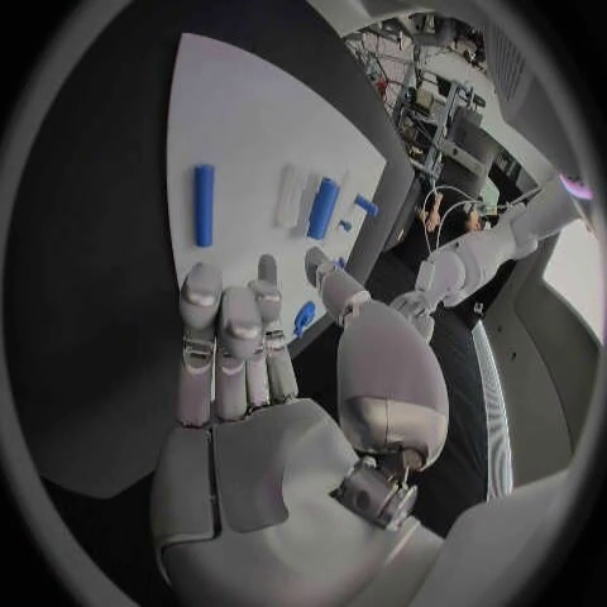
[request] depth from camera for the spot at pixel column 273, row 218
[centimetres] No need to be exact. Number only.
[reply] 18
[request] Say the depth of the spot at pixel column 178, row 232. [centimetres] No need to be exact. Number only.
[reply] 11
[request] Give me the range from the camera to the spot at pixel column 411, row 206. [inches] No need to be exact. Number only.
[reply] 54
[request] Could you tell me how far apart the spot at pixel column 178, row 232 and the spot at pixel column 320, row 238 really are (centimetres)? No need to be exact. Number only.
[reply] 16
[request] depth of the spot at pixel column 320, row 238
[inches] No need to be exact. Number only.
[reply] 8
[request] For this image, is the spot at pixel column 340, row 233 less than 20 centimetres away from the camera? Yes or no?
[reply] no
